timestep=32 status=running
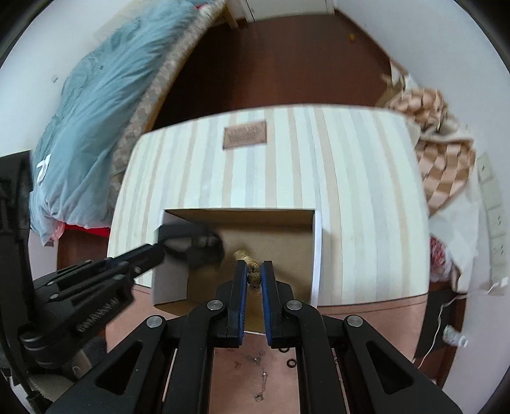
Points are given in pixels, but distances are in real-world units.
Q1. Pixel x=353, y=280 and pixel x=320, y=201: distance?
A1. 107 millimeters.

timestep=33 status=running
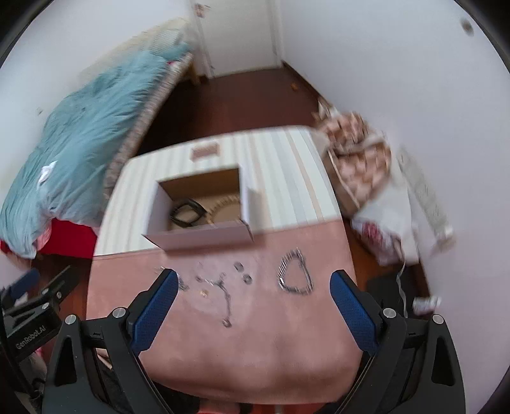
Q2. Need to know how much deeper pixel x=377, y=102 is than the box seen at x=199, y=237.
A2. 347 millimeters.

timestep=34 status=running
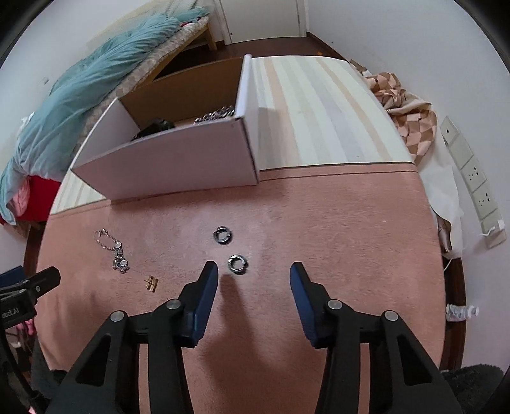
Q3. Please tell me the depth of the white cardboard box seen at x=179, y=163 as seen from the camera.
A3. 135 millimeters.

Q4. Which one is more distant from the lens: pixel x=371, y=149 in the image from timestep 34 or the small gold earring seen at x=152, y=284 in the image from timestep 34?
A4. Pixel x=371, y=149 in the image from timestep 34.

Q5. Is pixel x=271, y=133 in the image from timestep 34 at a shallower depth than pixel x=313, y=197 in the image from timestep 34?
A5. No.

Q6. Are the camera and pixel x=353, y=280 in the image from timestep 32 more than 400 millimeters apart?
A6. No.

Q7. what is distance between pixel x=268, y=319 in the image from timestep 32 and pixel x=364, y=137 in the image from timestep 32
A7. 284 millimeters.

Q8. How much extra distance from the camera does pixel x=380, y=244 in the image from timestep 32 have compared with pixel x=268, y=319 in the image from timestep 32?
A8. 134 millimeters.

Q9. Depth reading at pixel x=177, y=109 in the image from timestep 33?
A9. 1591 millimeters.

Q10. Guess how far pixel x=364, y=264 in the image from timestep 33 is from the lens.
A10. 689 millimeters.

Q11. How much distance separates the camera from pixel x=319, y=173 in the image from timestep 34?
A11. 159 millimeters.

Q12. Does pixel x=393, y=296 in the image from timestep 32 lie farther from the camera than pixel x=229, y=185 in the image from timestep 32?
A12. No.

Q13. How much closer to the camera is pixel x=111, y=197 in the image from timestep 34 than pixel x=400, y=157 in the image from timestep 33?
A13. 454 millimeters.

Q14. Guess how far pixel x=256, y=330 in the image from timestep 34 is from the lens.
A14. 116 millimeters.

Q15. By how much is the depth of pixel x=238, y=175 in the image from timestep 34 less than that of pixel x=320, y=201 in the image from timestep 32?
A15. 90 millimeters.

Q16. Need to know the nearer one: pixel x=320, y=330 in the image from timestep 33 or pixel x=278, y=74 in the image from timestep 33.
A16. Pixel x=320, y=330 in the image from timestep 33.

